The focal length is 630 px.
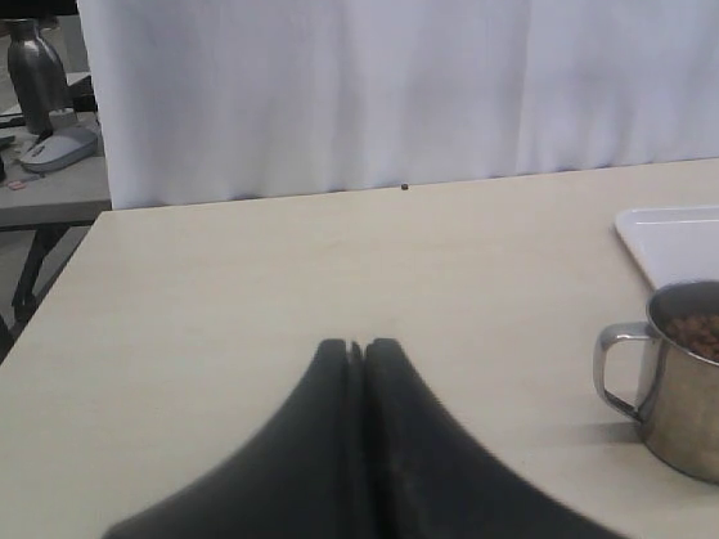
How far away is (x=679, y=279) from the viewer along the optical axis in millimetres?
497

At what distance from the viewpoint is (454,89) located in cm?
62.5

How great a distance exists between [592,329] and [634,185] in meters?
0.261

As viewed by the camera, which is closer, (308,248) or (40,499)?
(40,499)

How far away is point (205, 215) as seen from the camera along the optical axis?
2.144 ft

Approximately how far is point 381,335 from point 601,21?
38.5 cm

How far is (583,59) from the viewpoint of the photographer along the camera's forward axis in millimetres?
621

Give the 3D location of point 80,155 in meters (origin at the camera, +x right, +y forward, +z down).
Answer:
(-0.363, 0.830, -0.149)

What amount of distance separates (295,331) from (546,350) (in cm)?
18.0

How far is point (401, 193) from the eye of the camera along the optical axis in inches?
26.26

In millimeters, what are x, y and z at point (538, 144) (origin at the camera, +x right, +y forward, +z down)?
(190, 667, -133)

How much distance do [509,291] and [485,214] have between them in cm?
13.6

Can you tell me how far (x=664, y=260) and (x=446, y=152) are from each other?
24.2cm

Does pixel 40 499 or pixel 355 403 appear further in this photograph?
pixel 40 499

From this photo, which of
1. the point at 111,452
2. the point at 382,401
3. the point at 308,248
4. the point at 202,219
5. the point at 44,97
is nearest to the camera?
the point at 382,401

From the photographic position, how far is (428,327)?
466 mm

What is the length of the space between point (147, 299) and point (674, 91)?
21.80 inches

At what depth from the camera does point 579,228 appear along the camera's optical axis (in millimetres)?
578

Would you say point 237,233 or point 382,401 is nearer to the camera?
point 382,401

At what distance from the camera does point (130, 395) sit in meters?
0.426

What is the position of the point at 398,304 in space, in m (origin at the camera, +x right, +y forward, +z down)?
(0.030, 0.494, 0.027)

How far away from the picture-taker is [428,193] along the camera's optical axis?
0.663m

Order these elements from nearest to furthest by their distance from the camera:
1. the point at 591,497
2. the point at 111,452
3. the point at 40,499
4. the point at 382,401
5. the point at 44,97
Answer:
the point at 382,401 → the point at 591,497 → the point at 40,499 → the point at 111,452 → the point at 44,97
